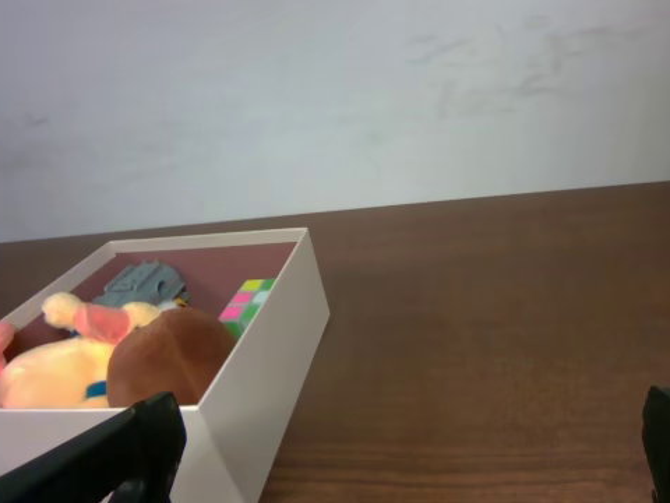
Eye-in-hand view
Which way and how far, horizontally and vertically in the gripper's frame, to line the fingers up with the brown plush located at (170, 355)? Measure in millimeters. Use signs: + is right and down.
(-138, 98)
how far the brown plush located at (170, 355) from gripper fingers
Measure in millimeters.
224
